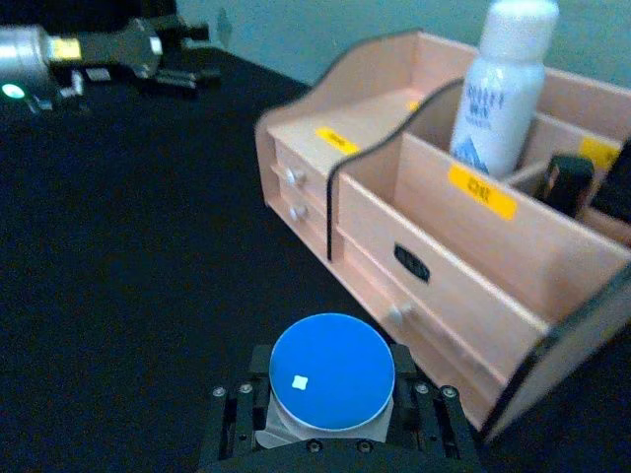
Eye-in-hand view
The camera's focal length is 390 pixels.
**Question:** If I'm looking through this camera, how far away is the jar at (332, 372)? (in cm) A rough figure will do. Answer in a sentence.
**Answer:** From the lens, the jar at (332, 372) is about 14 centimetres away.

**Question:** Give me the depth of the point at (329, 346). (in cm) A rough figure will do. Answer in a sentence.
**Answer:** From the lens, the point at (329, 346) is about 15 centimetres away.

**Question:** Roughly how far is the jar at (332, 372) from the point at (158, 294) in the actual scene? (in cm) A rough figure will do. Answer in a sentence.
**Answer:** The jar at (332, 372) and the point at (158, 294) sit about 21 centimetres from each other.

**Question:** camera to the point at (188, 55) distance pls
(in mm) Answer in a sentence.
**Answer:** From the viewpoint of this photo, the point at (188, 55) is 802 millimetres away.

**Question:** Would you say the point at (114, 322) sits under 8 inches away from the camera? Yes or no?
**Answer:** No.

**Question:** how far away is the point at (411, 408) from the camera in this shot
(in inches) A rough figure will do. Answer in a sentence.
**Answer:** From where the picture was taken, the point at (411, 408) is about 5 inches away.

